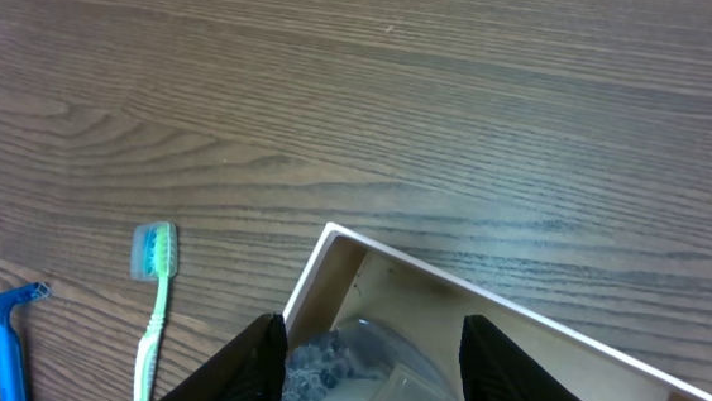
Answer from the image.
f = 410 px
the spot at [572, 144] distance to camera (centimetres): 25
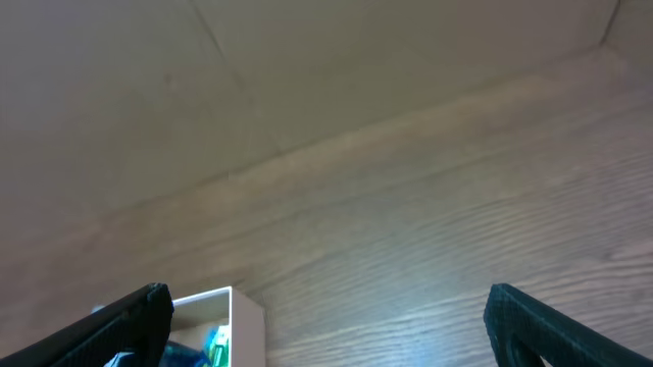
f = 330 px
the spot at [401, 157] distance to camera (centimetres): 61
